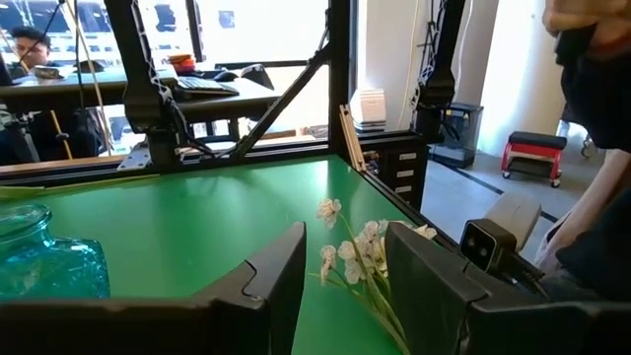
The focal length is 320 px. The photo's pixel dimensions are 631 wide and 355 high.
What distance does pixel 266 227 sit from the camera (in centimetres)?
44.9

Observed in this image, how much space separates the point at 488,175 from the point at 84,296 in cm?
307.9

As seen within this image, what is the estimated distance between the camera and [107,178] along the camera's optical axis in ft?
1.96

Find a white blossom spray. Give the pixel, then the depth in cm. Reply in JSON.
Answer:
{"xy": [357, 253], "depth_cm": 31.8}

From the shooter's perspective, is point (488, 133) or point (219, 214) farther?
point (488, 133)

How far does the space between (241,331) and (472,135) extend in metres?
3.34

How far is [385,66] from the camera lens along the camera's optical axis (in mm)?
3462

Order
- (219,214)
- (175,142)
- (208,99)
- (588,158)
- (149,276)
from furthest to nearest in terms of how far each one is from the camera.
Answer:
1. (588,158)
2. (208,99)
3. (175,142)
4. (219,214)
5. (149,276)

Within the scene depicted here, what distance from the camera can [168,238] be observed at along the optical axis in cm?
42.4

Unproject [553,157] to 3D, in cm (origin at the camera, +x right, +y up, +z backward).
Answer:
(192.9, 19.3, -259.2)

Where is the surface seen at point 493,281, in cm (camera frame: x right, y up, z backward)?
(3.6, -2.1, -6.6)

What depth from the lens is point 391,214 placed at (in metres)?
0.48

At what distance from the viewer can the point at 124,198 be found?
0.53 meters

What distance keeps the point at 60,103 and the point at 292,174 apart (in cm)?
69.8

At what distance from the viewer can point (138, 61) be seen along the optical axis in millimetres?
534

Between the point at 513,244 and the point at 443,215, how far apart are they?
195.3cm

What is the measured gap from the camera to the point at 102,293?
0.850ft

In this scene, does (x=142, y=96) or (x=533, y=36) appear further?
(x=533, y=36)
